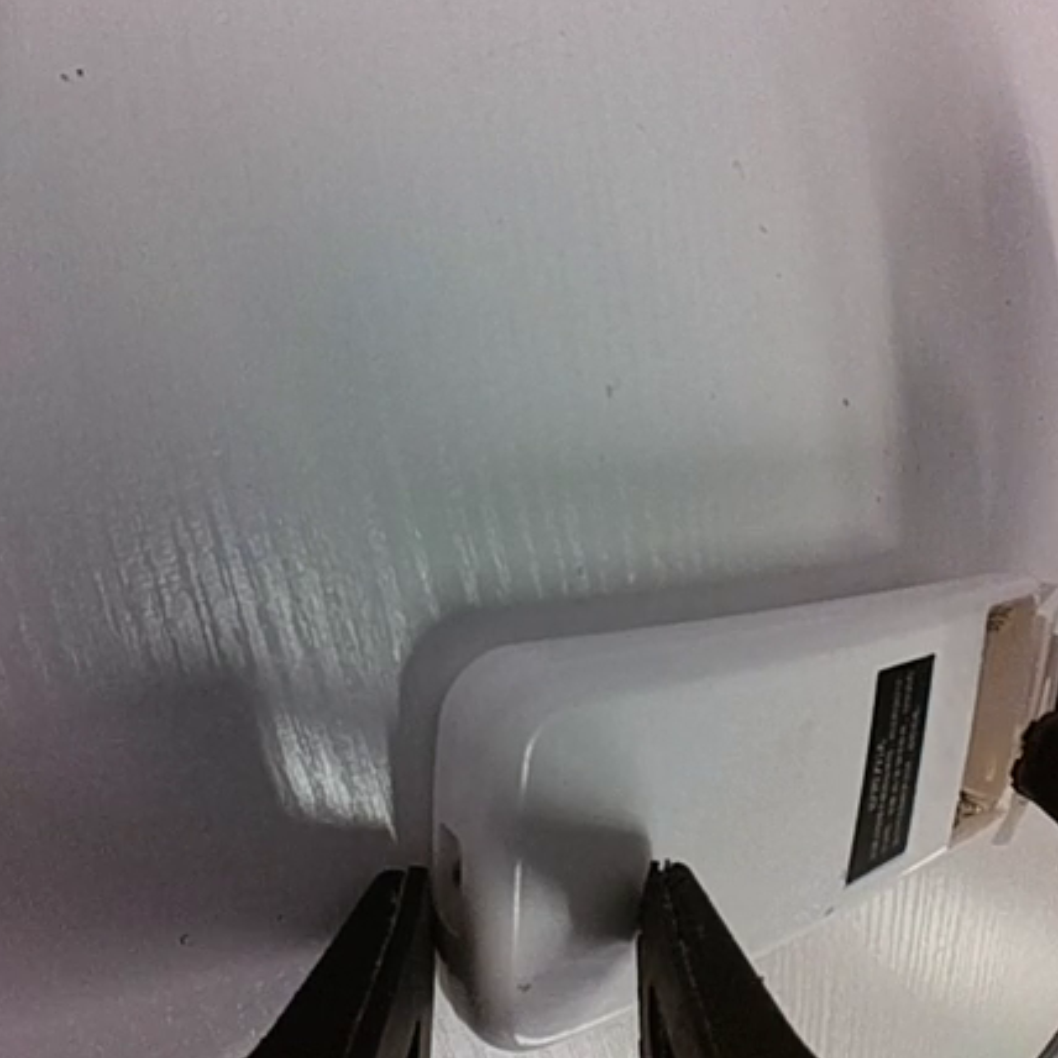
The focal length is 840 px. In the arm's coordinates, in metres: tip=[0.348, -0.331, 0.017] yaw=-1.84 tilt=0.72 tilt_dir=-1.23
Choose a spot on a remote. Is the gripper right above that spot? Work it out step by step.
Remote: pixel (752, 772)
Where the gripper would land: (528, 909)
Gap right in the picture: about 0.029 m
Gap up in the picture: about 0.014 m
Picture right, in the arm's axes = (cos(yaw), sin(yaw)) = (cos(-1.84), sin(-1.84)) = (-0.266, -0.964)
Picture up, in the arm's axes = (-sin(yaw), cos(yaw)) = (0.964, -0.266)
Move = gap right * picture right + gap up * picture up = 0.029 * (-0.266, -0.964) + 0.014 * (0.964, -0.266) = (0.006, -0.032) m
New position = tip + move = (0.348, -0.331) + (0.006, -0.032) = (0.354, -0.363) m
Distance to move = sqrt(0.006^2 + (-0.032)^2) = 0.033 m
Lined up (within 0.02 m)? 0.033 >= 0.02, so no
